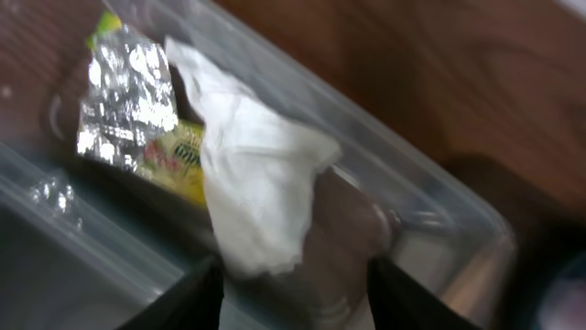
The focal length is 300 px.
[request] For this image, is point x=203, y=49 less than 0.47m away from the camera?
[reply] Yes.
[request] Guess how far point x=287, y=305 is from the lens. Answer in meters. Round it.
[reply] 0.23
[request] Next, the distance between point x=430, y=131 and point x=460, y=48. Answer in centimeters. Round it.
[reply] 9
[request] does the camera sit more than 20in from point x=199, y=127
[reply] No.
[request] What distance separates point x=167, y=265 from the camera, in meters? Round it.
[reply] 0.22
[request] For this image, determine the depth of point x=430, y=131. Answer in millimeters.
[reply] 267
